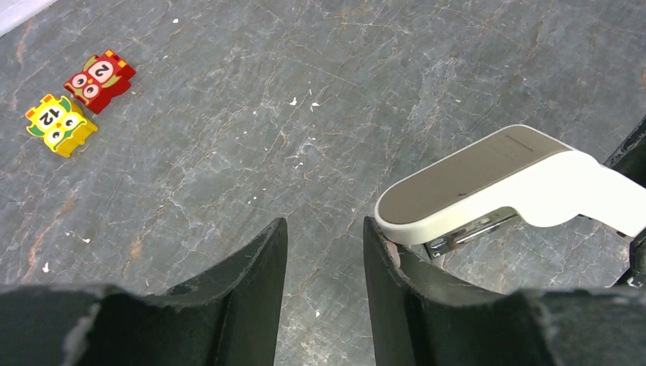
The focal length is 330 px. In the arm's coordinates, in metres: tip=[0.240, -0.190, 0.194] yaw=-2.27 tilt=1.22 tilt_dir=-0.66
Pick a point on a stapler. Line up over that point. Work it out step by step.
Stapler: at (519, 175)
Spot straight below the gripper: (344, 264)
Offset right in the picture ≈ 0.065 m
Offset up in the picture ≈ 0.004 m
Picture right, in the arm's axes = (cos(yaw), sin(yaw)) = (cos(-2.27), sin(-2.27)) = (-0.644, -0.765)
Picture up, in the arm's axes = (-sin(yaw), cos(yaw)) = (0.765, -0.644)
Move = offset right × picture right + offset up × picture up = 0.065 × (-0.644, -0.765) + 0.004 × (0.765, -0.644) = (-0.039, -0.052) m
Target = tip + move = (0.240, -0.190) + (-0.039, -0.052) = (0.201, -0.242) m
Length of the move = √((-0.039)² + (-0.052)²) = 0.065 m
Lined up before moving (within 0.02 m)? 0.065 ≥ 0.02, so no
